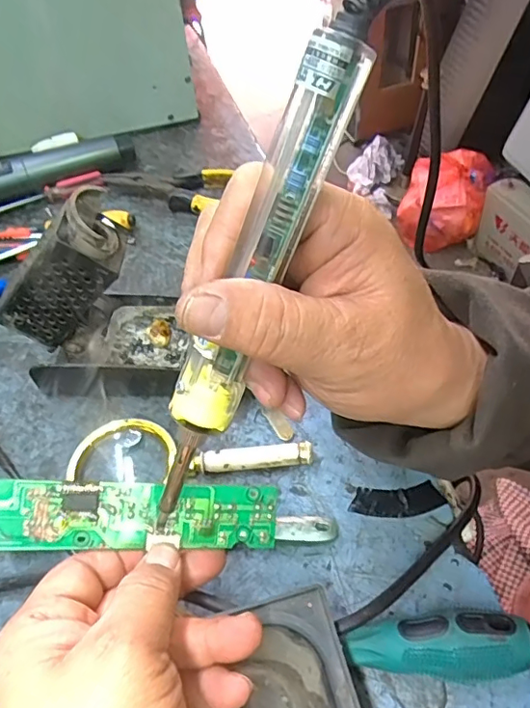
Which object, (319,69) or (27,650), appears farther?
(27,650)

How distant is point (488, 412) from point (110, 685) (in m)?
0.17

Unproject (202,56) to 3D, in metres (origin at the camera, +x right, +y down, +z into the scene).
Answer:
(-0.080, -0.385, 0.710)

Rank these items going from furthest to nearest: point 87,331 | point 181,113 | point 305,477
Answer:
point 181,113 → point 87,331 → point 305,477

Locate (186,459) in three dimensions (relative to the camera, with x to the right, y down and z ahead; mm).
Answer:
(-34, 46, 239)

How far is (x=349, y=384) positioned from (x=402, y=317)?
3.2 cm

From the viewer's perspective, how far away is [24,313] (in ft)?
1.12

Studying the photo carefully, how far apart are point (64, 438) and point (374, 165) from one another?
167.4 centimetres

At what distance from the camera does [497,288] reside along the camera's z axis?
0.900 ft

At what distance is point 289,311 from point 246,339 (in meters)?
0.02

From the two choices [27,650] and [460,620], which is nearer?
[27,650]

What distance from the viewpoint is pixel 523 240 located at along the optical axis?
143.8 centimetres

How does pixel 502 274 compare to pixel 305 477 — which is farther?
pixel 502 274

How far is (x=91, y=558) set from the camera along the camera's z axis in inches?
9.84

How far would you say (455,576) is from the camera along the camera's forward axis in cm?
30.3

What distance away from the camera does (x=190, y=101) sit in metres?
0.59

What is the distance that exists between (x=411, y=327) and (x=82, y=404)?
0.855 feet

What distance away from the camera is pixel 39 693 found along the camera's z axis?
18.0cm

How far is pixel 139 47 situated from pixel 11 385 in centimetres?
35.5

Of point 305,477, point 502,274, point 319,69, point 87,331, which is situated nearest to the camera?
point 319,69

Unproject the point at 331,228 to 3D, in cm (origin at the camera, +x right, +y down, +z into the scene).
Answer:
(2.4, -4.6, 20.0)

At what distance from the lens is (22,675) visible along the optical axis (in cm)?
18.7

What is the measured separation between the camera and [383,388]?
20.8 cm
